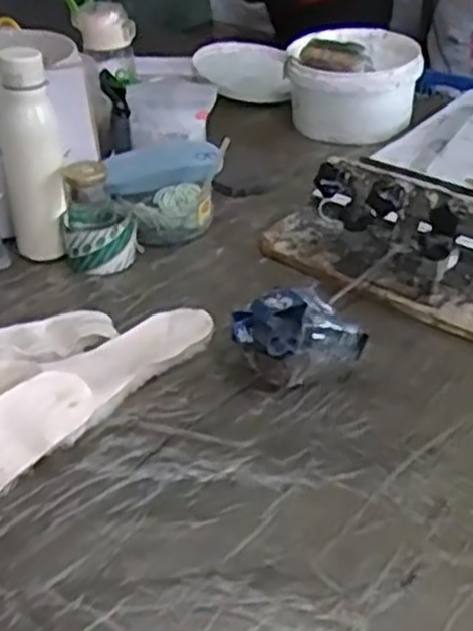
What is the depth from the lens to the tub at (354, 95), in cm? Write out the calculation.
Opposite edges: (284, 70), (423, 70)
Actual span across the view ≈ 22.0 cm
Span in pixels = 423 - 284 = 139 px
Focal length ≈ 800 px
Depth = focal length * actual span / span in pixels = 800 * 22.0 / 139 = 126.6 cm
